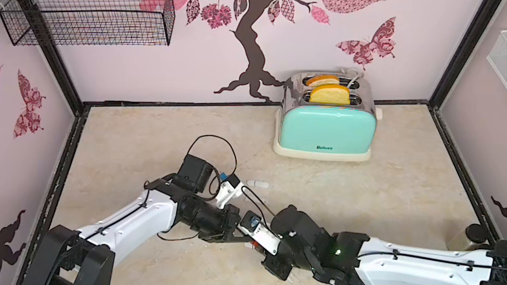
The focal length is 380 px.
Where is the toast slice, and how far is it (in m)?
(330, 94), 0.982 m
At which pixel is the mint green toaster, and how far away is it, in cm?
(324, 115), 97.2 cm
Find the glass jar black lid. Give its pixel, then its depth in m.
(476, 232), 0.845 m
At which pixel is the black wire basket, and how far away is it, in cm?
(99, 5), 95.9 cm
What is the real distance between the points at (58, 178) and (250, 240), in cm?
68.4
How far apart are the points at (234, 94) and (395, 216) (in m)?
0.606
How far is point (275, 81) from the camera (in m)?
1.219
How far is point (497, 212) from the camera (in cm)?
99.5
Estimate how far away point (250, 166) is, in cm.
108.7
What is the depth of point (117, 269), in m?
0.892
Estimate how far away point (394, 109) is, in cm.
122.3
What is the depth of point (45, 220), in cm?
103.6
